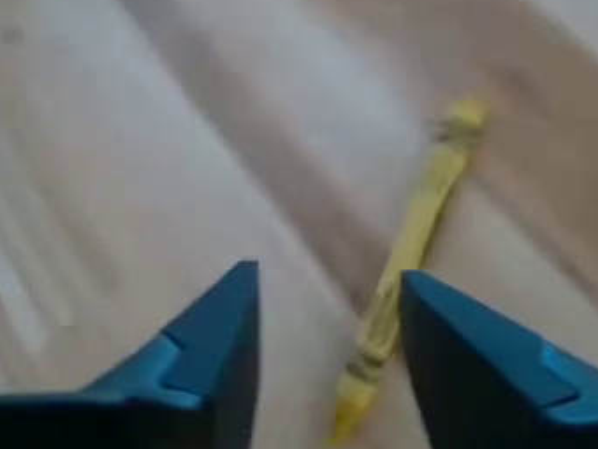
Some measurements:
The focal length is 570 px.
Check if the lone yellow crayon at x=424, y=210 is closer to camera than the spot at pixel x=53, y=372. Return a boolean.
true
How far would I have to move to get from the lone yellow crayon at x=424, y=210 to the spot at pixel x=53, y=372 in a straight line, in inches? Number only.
4.6
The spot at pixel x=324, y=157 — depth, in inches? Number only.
6.2
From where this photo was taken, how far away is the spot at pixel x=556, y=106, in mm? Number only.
142
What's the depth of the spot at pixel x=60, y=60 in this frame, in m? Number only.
0.192
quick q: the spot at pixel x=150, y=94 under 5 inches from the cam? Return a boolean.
false
